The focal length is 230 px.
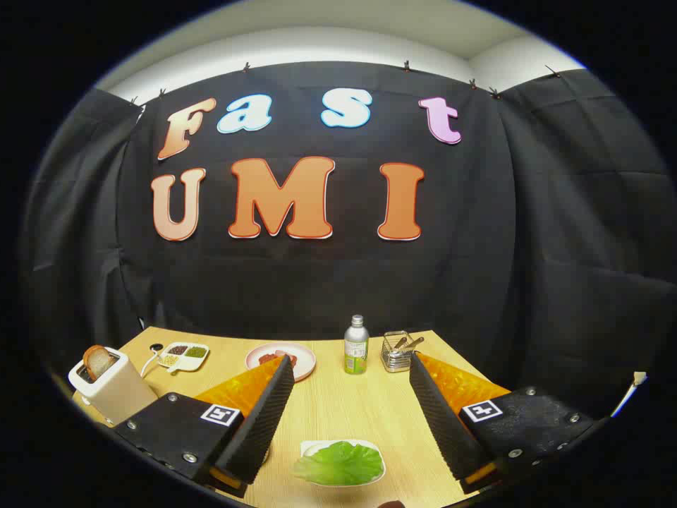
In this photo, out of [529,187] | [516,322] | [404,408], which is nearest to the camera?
[404,408]

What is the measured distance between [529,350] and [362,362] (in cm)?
65.6

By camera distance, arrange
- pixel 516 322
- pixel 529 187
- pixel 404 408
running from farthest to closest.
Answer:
pixel 516 322 > pixel 529 187 > pixel 404 408

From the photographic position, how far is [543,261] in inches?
22.39

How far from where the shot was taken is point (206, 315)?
0.842 metres

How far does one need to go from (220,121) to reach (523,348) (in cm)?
160.7

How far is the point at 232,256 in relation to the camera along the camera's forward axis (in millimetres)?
803

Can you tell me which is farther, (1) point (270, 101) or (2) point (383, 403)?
(1) point (270, 101)

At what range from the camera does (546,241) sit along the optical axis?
55.4 cm

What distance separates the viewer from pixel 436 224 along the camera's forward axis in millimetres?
783

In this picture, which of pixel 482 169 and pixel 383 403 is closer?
pixel 383 403

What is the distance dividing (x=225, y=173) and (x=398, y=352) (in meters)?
0.901

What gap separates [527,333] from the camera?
60.1cm

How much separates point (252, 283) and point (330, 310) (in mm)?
313

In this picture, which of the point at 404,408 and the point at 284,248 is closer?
the point at 404,408

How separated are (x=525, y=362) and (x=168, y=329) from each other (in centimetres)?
160.9

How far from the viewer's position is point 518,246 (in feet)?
2.276

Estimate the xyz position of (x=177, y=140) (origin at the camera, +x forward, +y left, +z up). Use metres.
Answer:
(0.731, 0.741, 0.597)

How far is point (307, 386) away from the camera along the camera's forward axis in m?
0.492

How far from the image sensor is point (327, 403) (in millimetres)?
425

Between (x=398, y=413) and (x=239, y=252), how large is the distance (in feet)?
2.512

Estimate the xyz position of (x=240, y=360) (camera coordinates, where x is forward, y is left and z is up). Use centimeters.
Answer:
(59.0, 30.6, -36.4)

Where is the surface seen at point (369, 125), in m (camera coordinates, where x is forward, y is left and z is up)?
(0.737, -0.109, 0.556)
